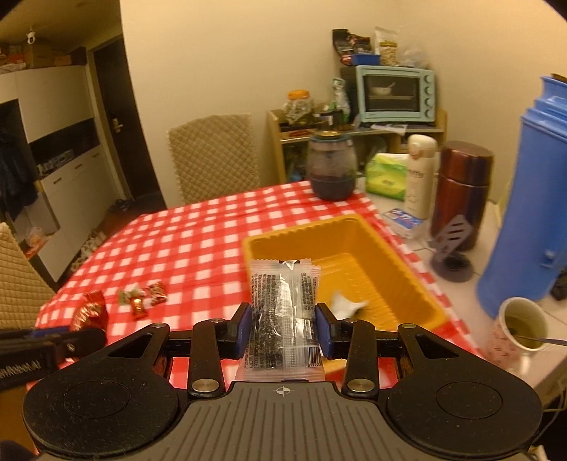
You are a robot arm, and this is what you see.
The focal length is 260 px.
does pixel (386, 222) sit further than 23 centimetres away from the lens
yes
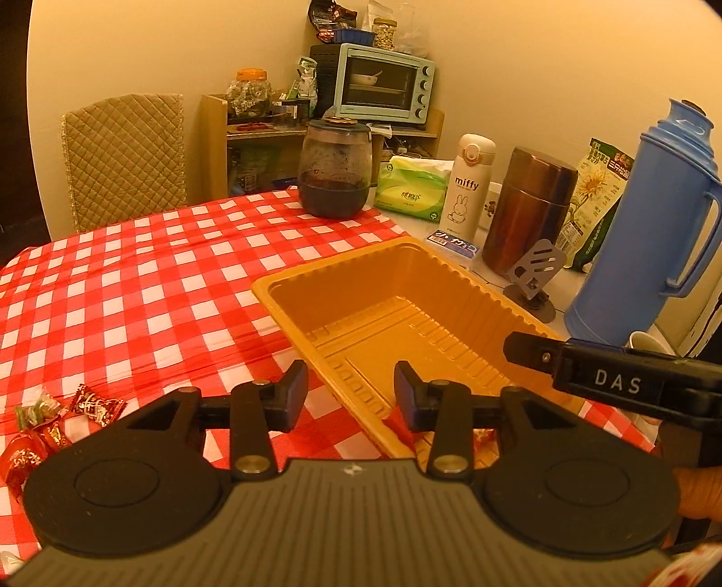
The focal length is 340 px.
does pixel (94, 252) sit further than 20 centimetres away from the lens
yes
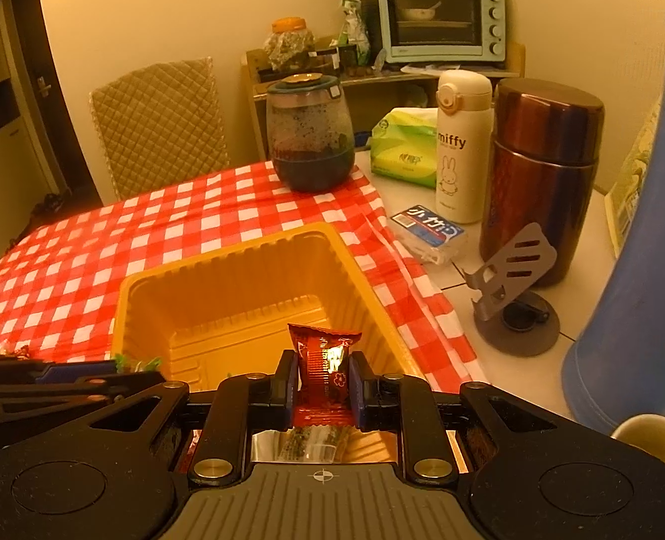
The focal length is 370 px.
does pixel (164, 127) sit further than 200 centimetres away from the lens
no
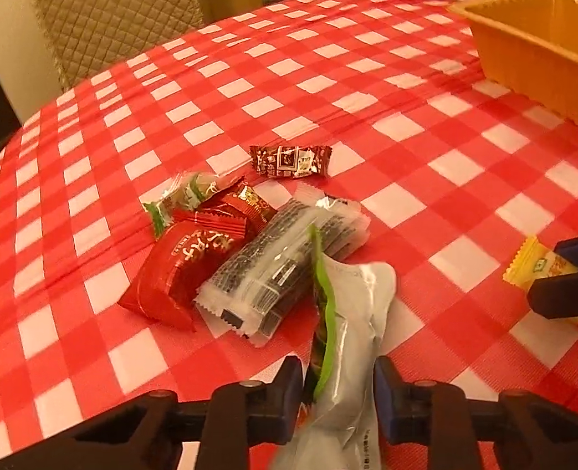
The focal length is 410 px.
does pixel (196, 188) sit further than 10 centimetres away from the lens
yes
